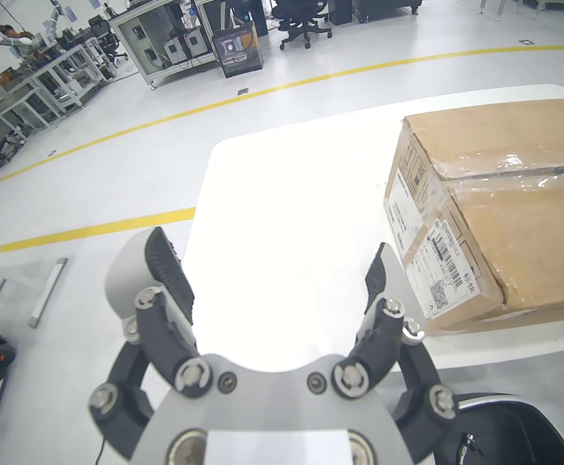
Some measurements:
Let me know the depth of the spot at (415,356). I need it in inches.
about 3.1 in
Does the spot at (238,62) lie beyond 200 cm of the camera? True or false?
true
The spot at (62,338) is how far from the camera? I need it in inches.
about 41.9 in
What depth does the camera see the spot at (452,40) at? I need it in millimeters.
about 1878 mm
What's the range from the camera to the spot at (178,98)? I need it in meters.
about 2.426 m
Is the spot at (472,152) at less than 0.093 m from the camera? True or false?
false
